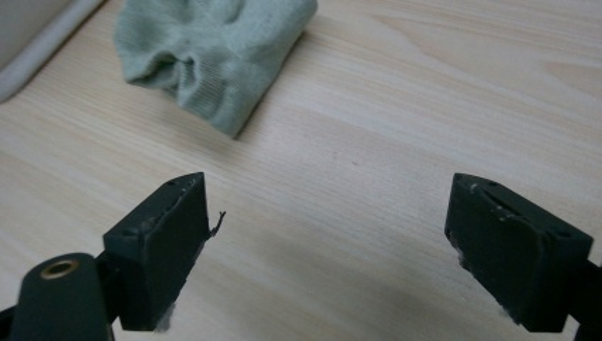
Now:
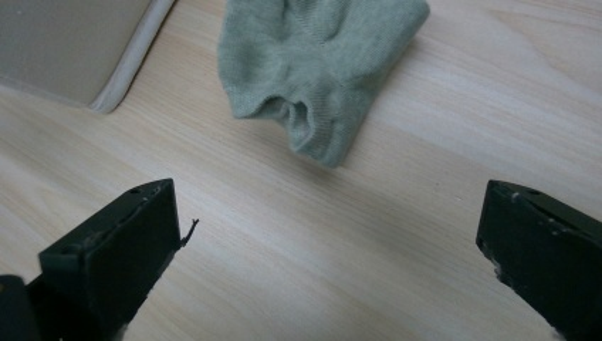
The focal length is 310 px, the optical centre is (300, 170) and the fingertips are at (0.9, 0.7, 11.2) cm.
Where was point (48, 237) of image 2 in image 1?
out of view
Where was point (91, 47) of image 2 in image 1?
out of view
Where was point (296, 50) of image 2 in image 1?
[197, 30]
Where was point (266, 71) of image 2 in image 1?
[164, 43]
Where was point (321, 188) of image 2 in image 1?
[219, 164]
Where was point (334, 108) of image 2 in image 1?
[226, 71]
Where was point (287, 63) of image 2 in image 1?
[186, 37]
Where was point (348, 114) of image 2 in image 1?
[243, 82]
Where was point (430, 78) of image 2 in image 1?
[326, 64]
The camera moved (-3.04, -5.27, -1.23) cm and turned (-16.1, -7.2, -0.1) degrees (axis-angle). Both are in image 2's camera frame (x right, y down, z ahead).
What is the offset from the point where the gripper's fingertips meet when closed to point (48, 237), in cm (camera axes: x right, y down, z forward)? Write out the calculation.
Match in image 1: out of view, so can't triangulate
Depth by eye ~ 18.9 cm
Right of the camera ~ -15.5 cm
Down from the camera ~ 4.2 cm
Offset = (right, down, depth) - fingertips = (-15.5, 4.2, 18.9) - (0.9, 0.7, 11.2) = (-16.4, 3.5, 7.7) cm
If I closed now, would that point be between the fingertips? no
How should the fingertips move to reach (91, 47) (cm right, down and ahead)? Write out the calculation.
Match in image 1: out of view, so can't triangulate
Depth by eye ~ 16.2 cm
Right of the camera ~ -11.1 cm
Down from the camera ~ -6.5 cm
Offset = (right, down, depth) - fingertips = (-11.1, -6.5, 16.2) - (0.9, 0.7, 11.2) = (-12.0, -7.2, 5.0) cm
If I closed now, would that point be between the fingertips? no
